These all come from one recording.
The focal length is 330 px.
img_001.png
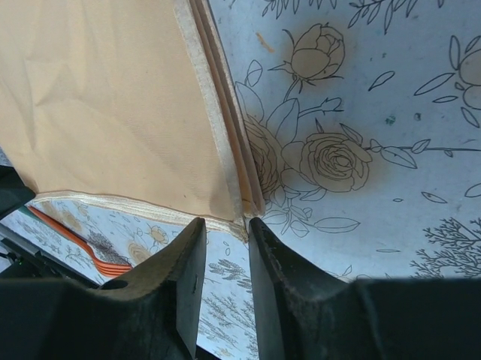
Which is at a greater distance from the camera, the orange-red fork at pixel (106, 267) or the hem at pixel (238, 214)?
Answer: the orange-red fork
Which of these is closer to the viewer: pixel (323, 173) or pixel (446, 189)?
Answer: pixel (446, 189)
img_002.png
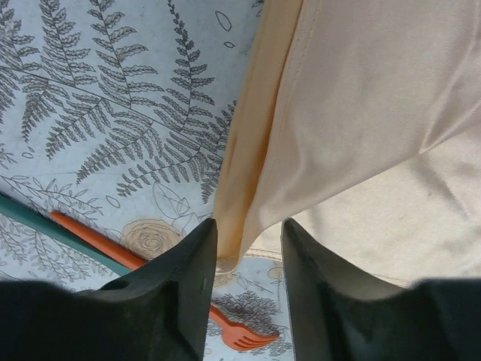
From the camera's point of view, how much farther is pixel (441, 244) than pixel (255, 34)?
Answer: 6.2 cm
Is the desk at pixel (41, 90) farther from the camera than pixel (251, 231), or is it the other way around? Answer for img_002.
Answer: pixel (251, 231)
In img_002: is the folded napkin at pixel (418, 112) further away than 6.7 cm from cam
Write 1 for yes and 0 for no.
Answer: 1
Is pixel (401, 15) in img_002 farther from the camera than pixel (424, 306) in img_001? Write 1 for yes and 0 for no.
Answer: 1
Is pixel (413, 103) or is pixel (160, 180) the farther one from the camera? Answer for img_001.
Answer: pixel (160, 180)
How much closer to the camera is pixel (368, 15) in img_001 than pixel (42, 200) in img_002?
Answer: 8.7 cm
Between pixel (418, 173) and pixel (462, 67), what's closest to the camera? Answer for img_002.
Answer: pixel (462, 67)
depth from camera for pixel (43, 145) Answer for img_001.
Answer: 23.8 cm
